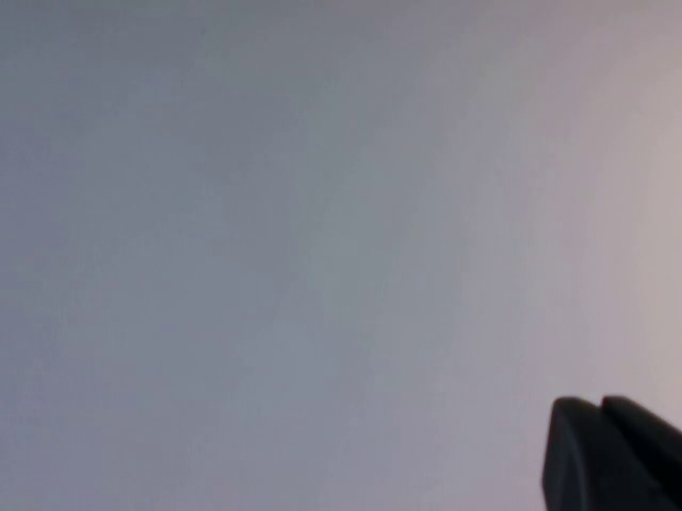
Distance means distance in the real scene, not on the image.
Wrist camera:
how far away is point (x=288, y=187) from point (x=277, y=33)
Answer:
11.7 centimeters or so.
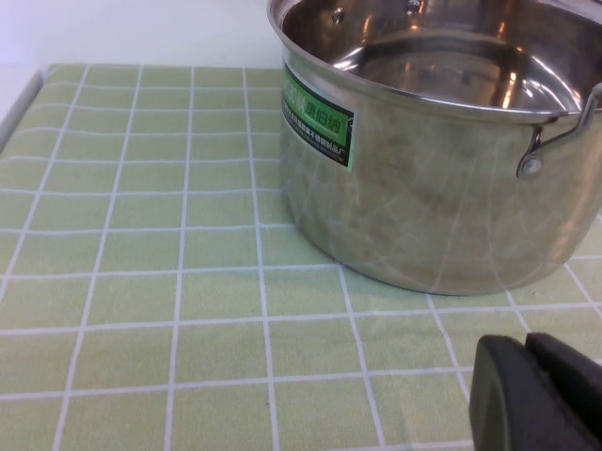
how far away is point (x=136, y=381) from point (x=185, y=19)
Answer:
40.0 centimeters or so.
